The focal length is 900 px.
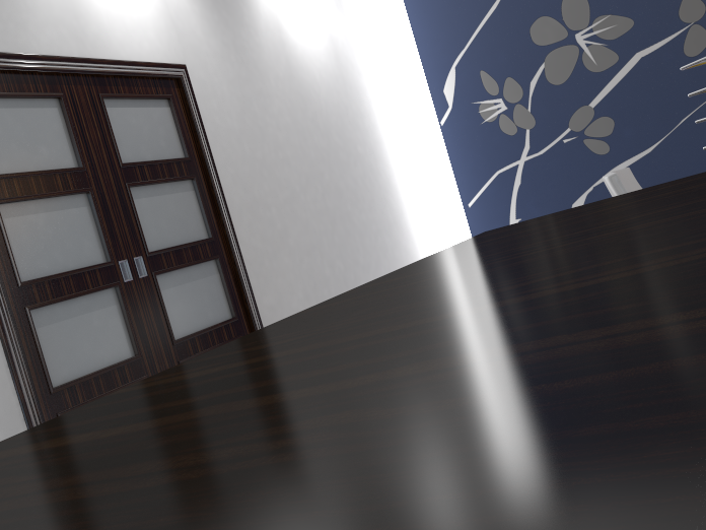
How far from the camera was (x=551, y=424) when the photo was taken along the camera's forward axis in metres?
0.24

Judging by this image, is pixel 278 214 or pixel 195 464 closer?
pixel 195 464

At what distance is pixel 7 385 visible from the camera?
11.3 ft

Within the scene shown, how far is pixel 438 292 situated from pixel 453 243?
7.34 meters

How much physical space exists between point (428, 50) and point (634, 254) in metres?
7.14

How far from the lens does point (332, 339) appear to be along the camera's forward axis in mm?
572

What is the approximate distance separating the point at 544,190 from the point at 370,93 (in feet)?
5.24

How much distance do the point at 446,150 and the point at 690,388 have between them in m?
7.40

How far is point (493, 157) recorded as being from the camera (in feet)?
24.2

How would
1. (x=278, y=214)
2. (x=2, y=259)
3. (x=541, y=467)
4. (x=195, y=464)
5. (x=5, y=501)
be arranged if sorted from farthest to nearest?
(x=278, y=214)
(x=2, y=259)
(x=5, y=501)
(x=195, y=464)
(x=541, y=467)

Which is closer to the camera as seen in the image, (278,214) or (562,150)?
(278,214)

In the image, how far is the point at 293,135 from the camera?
590 cm

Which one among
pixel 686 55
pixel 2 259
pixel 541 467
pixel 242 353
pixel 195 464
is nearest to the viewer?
pixel 541 467

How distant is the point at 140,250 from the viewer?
14.2ft

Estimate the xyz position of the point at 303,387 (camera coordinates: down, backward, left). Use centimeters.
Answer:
(6, -42, 2)

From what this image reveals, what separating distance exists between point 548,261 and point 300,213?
5103 mm

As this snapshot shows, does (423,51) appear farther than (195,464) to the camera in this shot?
Yes

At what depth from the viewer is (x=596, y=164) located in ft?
23.0

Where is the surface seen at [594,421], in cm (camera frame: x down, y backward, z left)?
(4, -23, -6)

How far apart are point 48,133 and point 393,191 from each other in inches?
139

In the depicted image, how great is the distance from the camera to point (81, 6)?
4.35m

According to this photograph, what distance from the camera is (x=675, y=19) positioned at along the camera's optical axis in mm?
6612

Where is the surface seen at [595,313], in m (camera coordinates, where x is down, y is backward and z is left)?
(0.02, -0.38, -0.10)
